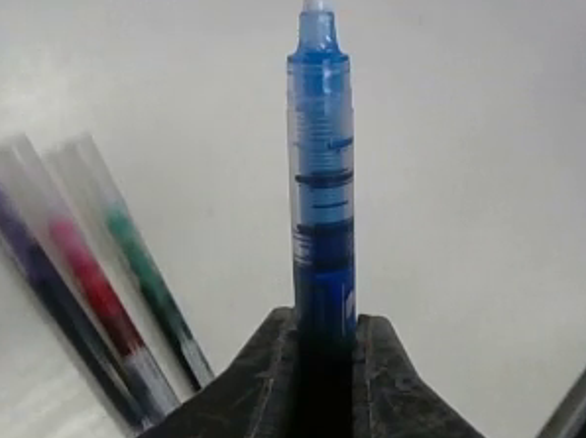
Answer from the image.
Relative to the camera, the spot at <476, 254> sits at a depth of 42 centimeters.
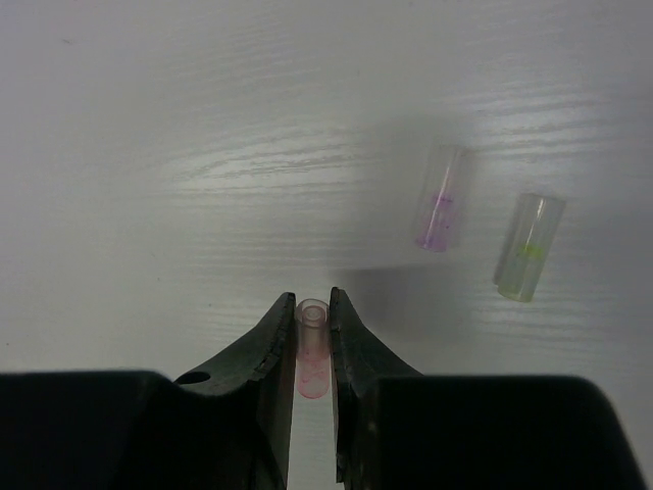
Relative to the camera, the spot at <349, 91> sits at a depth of 15 centimeters.
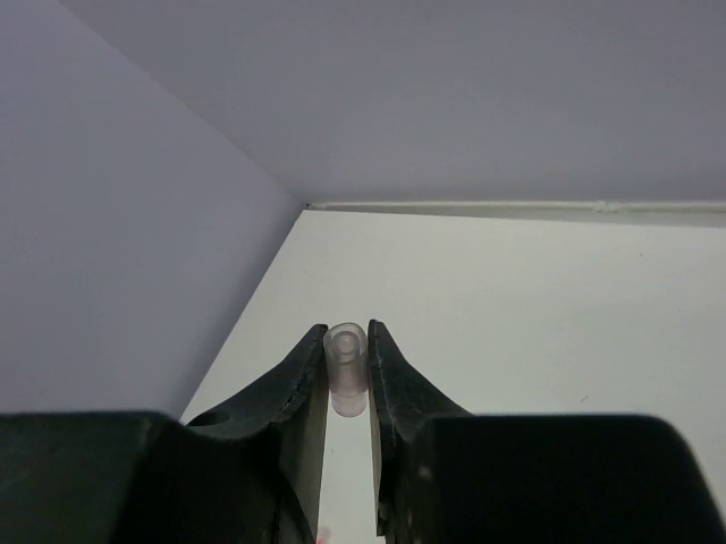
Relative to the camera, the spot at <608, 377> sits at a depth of 40 centimeters.
